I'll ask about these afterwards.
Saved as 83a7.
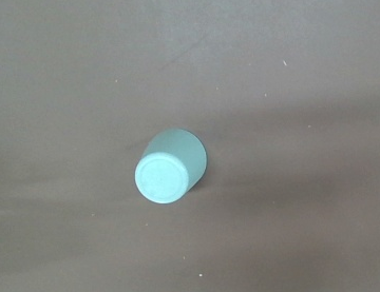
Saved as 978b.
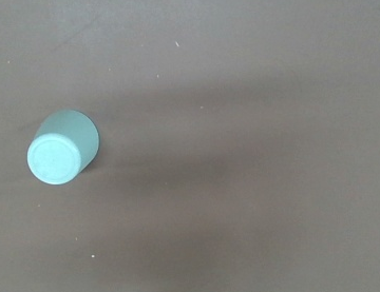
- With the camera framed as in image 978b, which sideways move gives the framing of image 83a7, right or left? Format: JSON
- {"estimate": "left"}
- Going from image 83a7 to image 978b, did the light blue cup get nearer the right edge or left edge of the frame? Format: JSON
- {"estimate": "left edge"}
